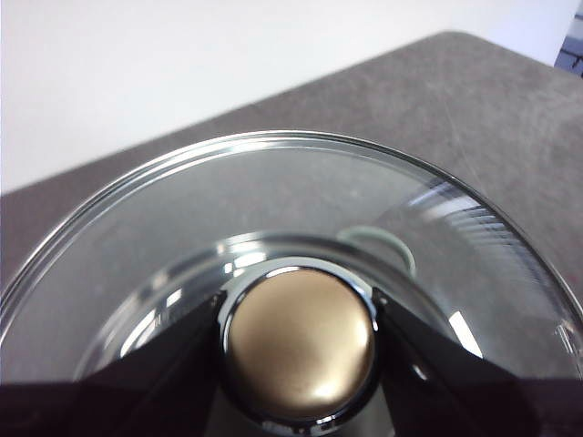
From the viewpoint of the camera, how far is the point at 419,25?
85.7 cm

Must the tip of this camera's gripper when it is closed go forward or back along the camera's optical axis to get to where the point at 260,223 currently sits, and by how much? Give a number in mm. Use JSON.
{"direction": "forward", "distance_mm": 67}

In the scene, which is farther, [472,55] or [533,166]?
[472,55]

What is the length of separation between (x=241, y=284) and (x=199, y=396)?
0.105ft

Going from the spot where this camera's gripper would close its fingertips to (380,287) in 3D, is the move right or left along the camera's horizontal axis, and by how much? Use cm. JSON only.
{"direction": "right", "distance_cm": 3.7}

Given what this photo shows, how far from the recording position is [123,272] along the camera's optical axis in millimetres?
180

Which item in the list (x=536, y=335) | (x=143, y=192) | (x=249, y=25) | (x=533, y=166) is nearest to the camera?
(x=536, y=335)

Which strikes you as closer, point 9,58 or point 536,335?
point 536,335

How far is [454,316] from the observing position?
0.585 feet

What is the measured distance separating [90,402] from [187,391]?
38 millimetres

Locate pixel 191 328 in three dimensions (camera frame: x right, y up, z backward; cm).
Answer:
(-2.7, -2.7, -10.4)

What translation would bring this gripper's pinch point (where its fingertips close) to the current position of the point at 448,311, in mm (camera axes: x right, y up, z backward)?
(65, -13, -46)

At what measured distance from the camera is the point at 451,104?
71.1 cm

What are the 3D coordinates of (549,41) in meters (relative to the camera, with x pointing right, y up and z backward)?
(0.758, 0.537, -1.250)

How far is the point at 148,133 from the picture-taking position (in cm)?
65.1

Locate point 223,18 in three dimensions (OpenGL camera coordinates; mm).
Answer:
(-108, 290, -601)

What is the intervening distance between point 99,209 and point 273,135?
90 millimetres

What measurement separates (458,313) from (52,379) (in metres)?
0.165

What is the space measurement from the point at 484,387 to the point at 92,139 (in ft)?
2.104

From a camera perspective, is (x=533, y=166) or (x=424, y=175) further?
(x=533, y=166)

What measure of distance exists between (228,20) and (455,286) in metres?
0.558

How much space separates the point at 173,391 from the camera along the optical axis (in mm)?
92

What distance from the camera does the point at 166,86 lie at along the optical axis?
0.617 meters

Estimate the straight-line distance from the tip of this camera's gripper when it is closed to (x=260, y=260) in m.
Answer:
0.061

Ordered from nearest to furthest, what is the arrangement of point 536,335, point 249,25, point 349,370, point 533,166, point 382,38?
1. point 349,370
2. point 536,335
3. point 533,166
4. point 249,25
5. point 382,38

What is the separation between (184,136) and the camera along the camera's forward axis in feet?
2.156

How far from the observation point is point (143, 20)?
53.9 centimetres
